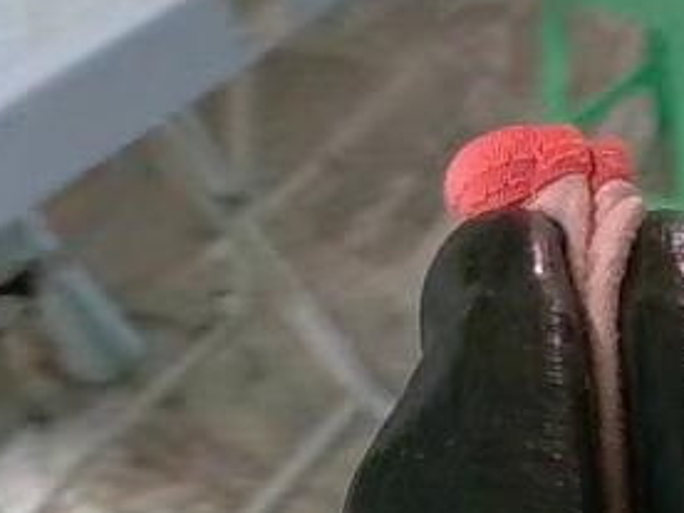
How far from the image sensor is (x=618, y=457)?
65 mm

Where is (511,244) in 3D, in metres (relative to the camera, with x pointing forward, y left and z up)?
(0.083, -0.014, 0.001)

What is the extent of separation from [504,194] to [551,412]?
36 millimetres

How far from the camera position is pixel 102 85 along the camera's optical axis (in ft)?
1.260

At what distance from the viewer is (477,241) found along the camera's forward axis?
0.282 ft

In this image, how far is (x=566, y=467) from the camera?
0.061 metres

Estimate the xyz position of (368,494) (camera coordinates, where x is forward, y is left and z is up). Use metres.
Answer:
(0.066, -0.002, -0.015)

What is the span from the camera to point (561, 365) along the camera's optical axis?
2.69 inches

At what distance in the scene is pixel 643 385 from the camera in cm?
6.8

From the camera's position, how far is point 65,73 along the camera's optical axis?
14.77 inches

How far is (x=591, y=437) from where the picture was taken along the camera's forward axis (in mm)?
65

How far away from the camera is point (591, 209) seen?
9.1 centimetres

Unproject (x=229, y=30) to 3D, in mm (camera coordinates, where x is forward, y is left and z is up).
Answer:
(422, 45, 92)
